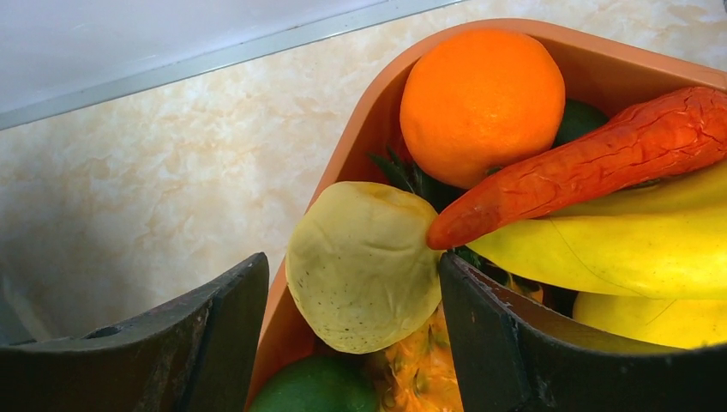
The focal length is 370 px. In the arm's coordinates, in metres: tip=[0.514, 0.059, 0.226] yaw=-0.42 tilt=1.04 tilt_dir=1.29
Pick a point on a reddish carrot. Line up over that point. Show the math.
Reddish carrot: at (662, 139)
Where the gripper would land: (353, 259)
Error right in the image ≈ 0.116 m
Error up in the image ≈ 0.044 m
Image right, in the arm's axes = (cos(yaw), sin(yaw)) = (cos(-0.42), sin(-0.42)) = (0.913, -0.408)
Image up, in the arm's axes = (-sin(yaw), cos(yaw)) = (0.408, 0.913)
Move = error right × image right + error up × image up = 0.116 × (0.913, -0.408) + 0.044 × (0.408, 0.913) = (0.124, -0.007) m
Goal = tip + move = (0.514, 0.059) + (0.124, -0.007) = (0.638, 0.052) m
Distance to move = √(0.124² + (-0.007)²) = 0.124 m
Lined up to begin with (within 0.02 m)? 0.124 ≥ 0.02, so no
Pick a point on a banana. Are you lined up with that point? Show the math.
Banana: at (634, 244)
Where the gripper would land: (353, 259)
Error right in the image ≈ 0.104 m
Error up in the image ≈ 0.005 m
Image right, in the arm's axes = (cos(yaw), sin(yaw)) = (cos(-0.42), sin(-0.42)) = (0.913, -0.408)
Image up, in the arm's axes = (-sin(yaw), cos(yaw)) = (0.408, 0.913)
Move = error right × image right + error up × image up = 0.104 × (0.913, -0.408) + 0.005 × (0.408, 0.913) = (0.097, -0.038) m
Goal = tip + move = (0.514, 0.059) + (0.097, -0.038) = (0.611, 0.021) m
Distance to move = √(0.097² + (-0.038)²) = 0.104 m
Lined up (within 0.02 m)? 0.104 ≥ 0.02, so no
